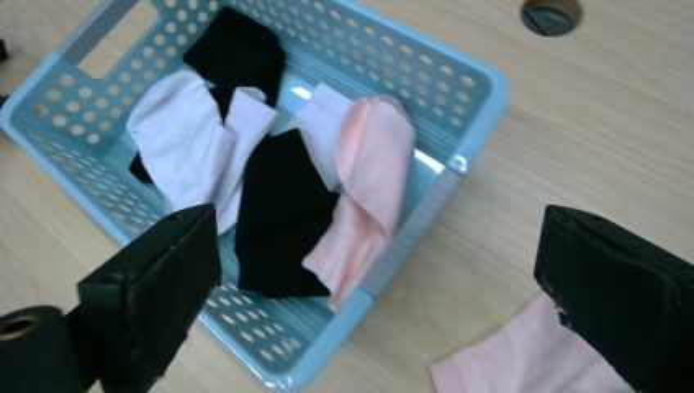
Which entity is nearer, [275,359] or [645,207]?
[275,359]

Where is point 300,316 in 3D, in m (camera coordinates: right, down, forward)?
(-0.033, 0.087, 0.256)

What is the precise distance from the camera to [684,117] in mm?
258

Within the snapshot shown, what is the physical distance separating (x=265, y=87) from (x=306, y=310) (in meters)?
0.189

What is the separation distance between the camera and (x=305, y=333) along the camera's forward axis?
0.825 ft

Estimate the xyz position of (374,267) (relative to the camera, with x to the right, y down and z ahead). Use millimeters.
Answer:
(14, 36, 181)

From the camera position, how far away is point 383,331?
9.82 inches

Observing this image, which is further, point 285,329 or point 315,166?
point 315,166

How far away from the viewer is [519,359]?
0.231 meters

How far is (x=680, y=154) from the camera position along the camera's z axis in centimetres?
25.1

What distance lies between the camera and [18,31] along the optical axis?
40.8 cm

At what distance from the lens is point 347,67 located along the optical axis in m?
0.296

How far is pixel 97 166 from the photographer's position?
298mm

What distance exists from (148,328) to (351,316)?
0.126 metres

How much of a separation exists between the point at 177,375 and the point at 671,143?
400mm

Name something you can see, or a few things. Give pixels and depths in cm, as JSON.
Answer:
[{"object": "basket", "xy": [482, 90], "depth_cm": 21.4}, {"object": "loose pink sock", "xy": [524, 364], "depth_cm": 23.0}]

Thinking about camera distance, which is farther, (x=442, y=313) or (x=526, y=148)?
(x=526, y=148)

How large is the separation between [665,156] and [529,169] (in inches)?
3.62
